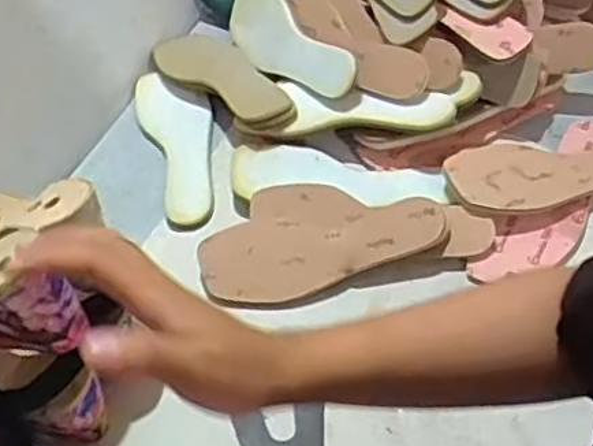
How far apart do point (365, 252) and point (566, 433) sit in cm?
24.7

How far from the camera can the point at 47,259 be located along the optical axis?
35.7 centimetres

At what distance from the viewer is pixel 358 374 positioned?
0.396 m

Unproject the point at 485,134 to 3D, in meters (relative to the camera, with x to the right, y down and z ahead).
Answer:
(0.203, -0.094, 0.822)

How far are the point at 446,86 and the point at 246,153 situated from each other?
22.1 cm

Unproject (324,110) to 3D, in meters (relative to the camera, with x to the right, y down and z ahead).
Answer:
(0.031, -0.119, 0.831)

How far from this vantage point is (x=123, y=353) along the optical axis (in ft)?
1.086

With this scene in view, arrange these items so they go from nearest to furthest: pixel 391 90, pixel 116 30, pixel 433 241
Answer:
pixel 433 241, pixel 391 90, pixel 116 30

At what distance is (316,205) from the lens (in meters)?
0.772

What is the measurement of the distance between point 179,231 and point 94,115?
0.633 ft

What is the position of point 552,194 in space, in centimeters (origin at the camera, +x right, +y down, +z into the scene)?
(24.8, -2.7, 73.5)

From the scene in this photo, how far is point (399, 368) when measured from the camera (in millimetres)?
403

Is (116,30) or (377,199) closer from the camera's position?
(377,199)

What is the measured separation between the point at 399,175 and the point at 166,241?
254 millimetres

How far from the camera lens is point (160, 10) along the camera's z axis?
3.334 feet

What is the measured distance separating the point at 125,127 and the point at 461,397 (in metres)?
0.613

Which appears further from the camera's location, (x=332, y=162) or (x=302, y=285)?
(x=332, y=162)

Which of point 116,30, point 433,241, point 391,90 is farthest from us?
point 116,30

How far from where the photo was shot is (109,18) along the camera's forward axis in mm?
975

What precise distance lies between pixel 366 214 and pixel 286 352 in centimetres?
39.1

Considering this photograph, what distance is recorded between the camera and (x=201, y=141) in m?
0.905

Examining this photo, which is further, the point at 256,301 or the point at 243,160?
the point at 243,160

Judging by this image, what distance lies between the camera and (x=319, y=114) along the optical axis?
837mm
